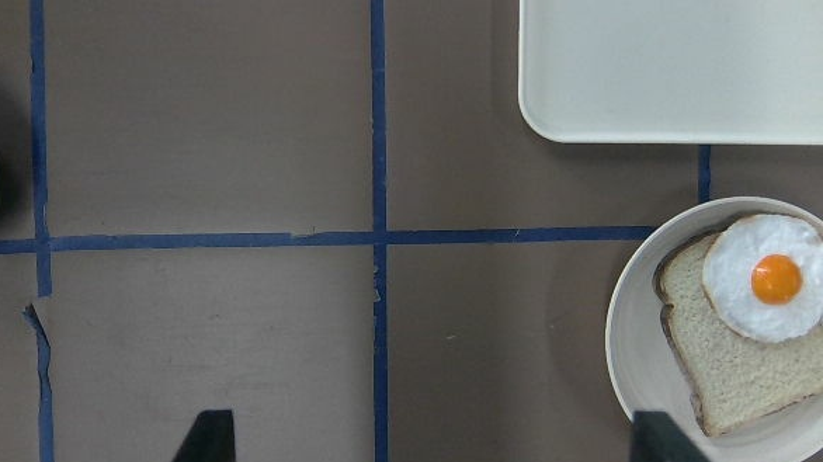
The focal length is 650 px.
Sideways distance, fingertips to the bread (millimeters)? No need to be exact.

247 mm to the right.

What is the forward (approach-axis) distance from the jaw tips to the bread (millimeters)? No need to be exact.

Around 296 mm.

